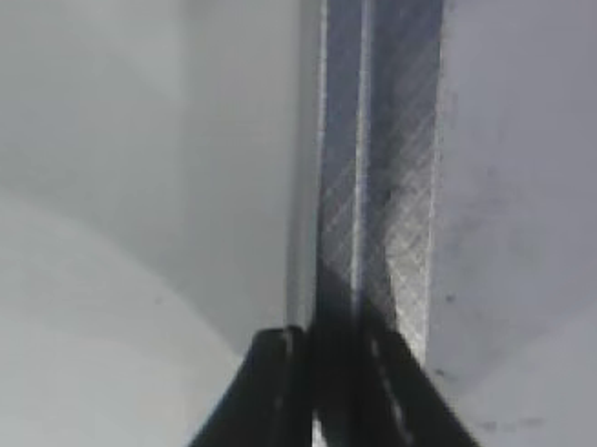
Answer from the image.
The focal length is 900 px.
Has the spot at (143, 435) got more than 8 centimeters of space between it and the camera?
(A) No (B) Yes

B

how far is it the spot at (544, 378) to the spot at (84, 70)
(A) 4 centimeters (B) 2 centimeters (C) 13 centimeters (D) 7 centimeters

D

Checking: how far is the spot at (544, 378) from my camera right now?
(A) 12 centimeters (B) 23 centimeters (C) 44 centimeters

A

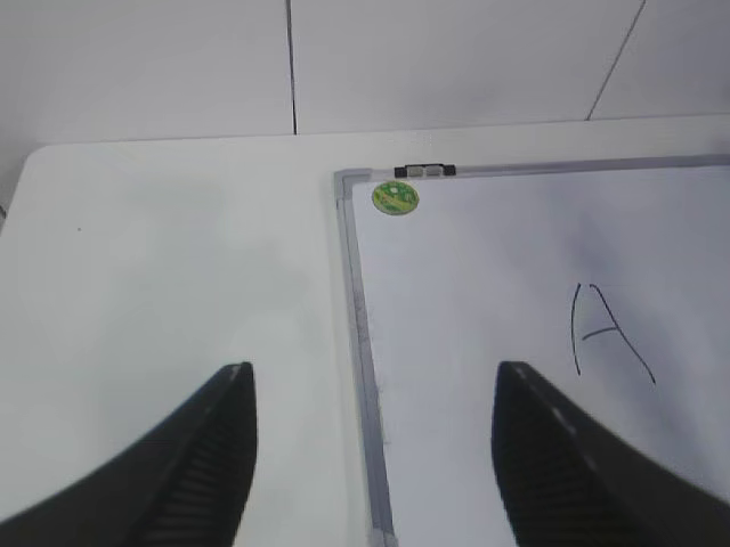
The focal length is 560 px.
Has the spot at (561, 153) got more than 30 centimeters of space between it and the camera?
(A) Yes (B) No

A

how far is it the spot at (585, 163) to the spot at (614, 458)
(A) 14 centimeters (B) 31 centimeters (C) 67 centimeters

C

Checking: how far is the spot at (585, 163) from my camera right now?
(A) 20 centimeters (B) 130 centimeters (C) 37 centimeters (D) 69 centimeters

D

